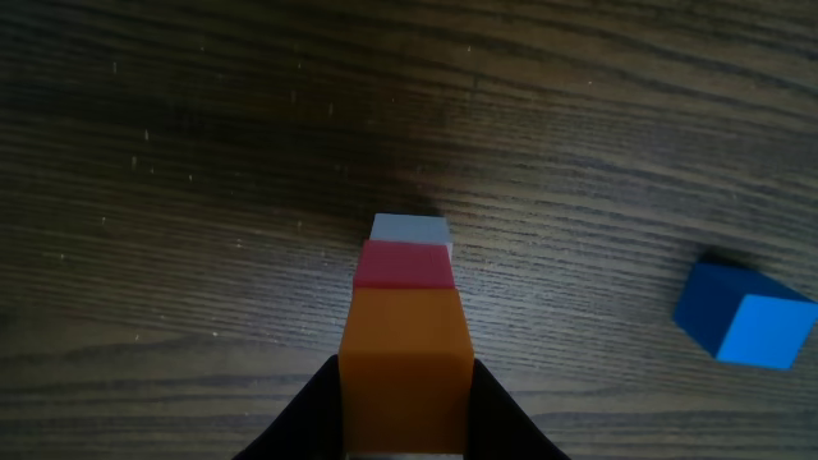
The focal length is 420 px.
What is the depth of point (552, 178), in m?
0.147
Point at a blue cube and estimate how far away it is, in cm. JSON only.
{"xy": [748, 318], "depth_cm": 13.5}
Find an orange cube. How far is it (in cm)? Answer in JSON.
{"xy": [407, 353], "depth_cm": 8.1}
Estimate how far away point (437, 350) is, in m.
0.081
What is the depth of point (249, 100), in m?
0.140
